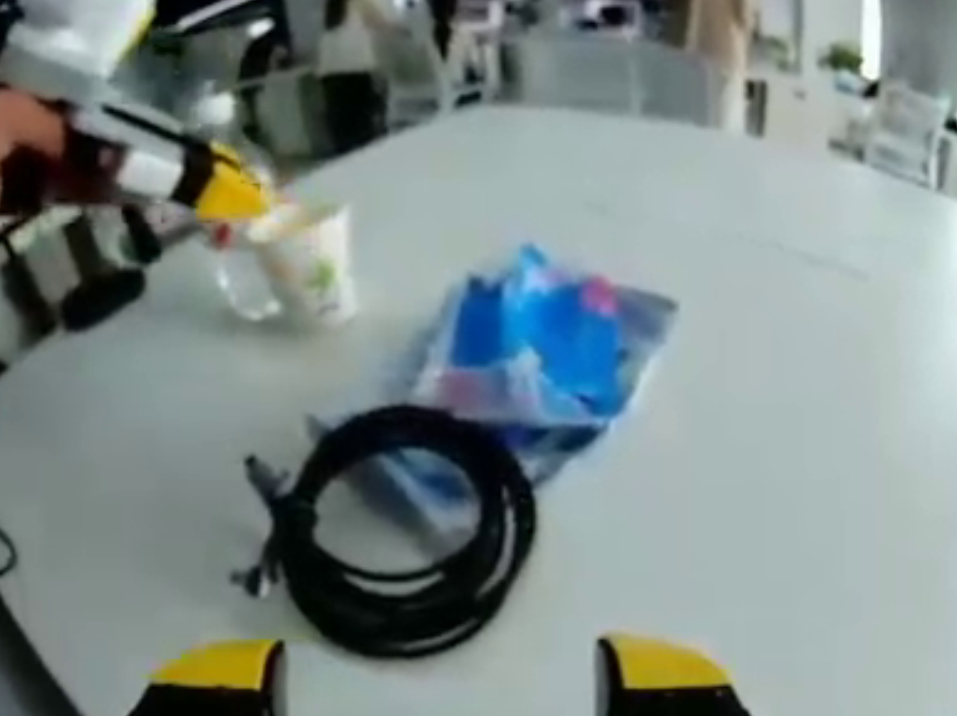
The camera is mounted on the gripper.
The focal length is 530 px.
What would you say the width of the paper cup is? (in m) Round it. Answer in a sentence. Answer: I'd say 0.06 m.
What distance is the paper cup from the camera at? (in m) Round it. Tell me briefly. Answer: Approximately 0.32 m.
